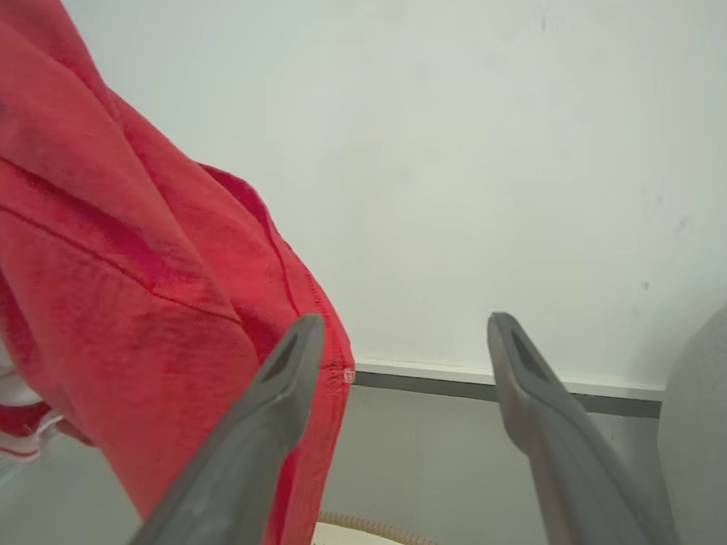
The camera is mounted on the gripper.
From the viewpoint of this photo, point column 656, row 383 is 57.9cm away.
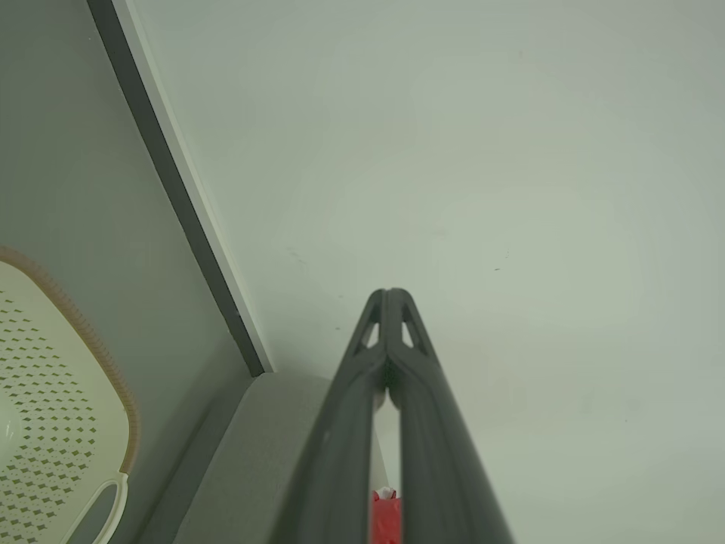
From the viewpoint of this photo, point column 295, row 359 is 87.2cm away.
